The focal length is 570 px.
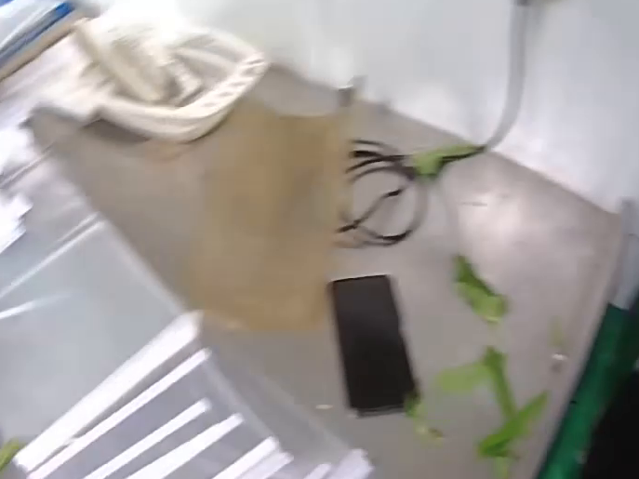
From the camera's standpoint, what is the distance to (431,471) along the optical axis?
1.744ft

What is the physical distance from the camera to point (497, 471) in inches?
21.22

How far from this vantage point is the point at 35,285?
669 mm

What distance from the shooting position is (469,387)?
59.8 cm

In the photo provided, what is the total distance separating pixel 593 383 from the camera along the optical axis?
2.500 ft

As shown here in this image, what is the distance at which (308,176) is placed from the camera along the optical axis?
760 millimetres

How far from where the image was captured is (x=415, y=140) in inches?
34.14

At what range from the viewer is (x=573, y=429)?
75.0 cm

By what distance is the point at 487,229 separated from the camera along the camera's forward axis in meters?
0.785

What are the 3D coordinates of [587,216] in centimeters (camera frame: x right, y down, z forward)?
(36.8, -4.1, 72.6)
